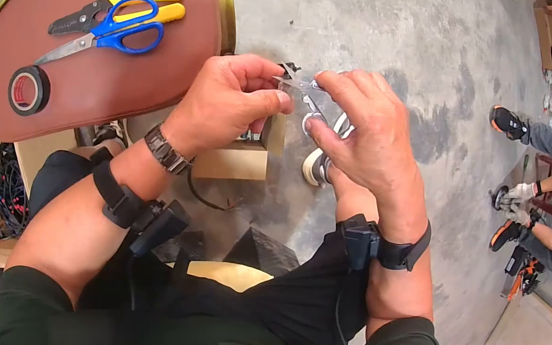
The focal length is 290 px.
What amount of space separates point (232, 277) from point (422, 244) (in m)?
0.417

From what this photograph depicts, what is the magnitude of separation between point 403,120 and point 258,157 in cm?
46.5

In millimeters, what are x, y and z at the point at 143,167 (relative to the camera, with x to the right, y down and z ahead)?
(-117, -4, 234)

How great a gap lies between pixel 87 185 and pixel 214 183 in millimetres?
569

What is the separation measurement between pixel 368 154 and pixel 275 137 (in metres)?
0.548

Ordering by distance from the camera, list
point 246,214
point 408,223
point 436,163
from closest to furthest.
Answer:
1. point 408,223
2. point 246,214
3. point 436,163

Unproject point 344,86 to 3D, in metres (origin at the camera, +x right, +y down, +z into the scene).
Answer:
(0.064, -0.078, 0.249)

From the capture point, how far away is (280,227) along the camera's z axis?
34.27 inches

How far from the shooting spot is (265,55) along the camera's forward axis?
717mm

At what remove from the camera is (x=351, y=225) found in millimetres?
314

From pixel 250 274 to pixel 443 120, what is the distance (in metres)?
0.824

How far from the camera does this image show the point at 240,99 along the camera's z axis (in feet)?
0.803

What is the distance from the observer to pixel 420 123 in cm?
87.0

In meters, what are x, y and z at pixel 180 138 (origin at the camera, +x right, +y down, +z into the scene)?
(-0.084, -0.031, 0.243)

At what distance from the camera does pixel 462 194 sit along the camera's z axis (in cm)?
100.3

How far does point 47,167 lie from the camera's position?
0.949 ft

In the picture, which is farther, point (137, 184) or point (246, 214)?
point (246, 214)

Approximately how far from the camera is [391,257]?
0.299 meters

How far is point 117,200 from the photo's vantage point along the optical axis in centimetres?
23.1

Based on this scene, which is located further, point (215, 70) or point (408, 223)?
point (408, 223)

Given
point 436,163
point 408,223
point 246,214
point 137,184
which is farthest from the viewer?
point 436,163

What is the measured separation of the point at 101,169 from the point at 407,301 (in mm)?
374

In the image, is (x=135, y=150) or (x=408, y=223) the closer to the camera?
(x=135, y=150)
